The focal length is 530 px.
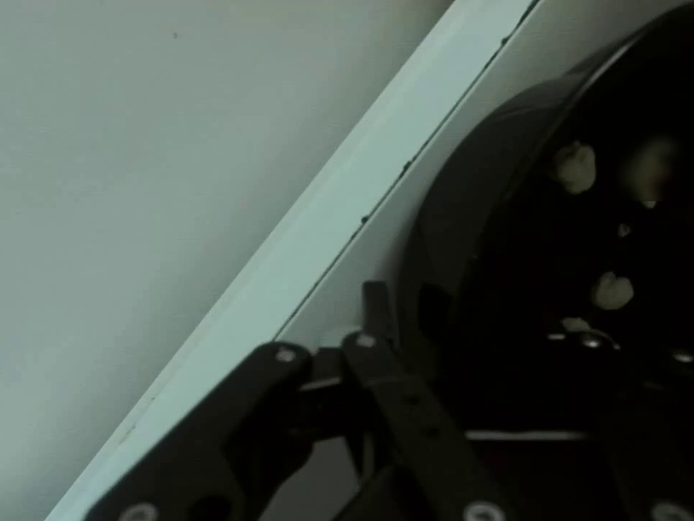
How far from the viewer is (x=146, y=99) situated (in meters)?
0.174

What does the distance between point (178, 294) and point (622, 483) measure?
16.4cm

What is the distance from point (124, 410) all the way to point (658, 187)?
0.224m

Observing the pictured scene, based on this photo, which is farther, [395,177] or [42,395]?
[42,395]

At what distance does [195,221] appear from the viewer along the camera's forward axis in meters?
0.195

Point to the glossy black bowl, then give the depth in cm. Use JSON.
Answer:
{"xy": [679, 239], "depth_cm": 21.5}

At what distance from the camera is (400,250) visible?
0.177 metres

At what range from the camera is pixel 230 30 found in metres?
0.179

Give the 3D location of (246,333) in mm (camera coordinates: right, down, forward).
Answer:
(-34, 24, 178)

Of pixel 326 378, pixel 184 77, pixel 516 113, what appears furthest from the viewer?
pixel 184 77

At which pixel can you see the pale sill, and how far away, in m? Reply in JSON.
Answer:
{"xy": [316, 239], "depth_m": 0.180}

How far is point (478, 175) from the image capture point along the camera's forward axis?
15.0 centimetres

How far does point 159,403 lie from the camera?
0.191 m

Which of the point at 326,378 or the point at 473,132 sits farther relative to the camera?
the point at 473,132

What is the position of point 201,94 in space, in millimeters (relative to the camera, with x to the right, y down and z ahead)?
(-50, -57, 182)

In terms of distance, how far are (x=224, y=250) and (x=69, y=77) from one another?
0.077 meters

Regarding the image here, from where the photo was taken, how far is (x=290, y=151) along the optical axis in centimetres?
20.4

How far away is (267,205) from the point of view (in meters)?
0.207

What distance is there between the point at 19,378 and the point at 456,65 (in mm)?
185
